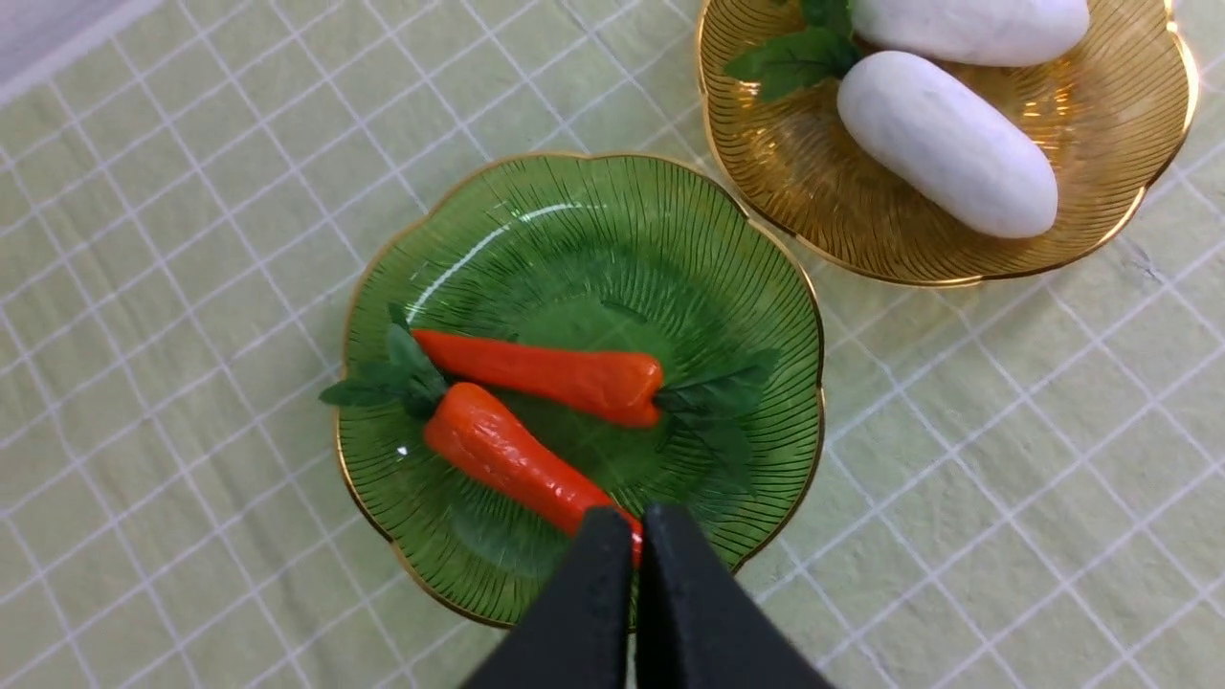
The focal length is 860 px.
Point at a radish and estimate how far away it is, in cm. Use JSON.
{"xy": [976, 32], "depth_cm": 44.8}
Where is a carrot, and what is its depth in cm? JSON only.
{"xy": [478, 436], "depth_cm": 42.7}
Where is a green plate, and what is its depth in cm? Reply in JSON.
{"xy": [576, 252], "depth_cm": 48.1}
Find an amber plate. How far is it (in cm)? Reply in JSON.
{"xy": [1099, 103], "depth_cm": 46.9}
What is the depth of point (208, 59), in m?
0.55
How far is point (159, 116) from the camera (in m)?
0.54
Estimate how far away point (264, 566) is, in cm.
46.4
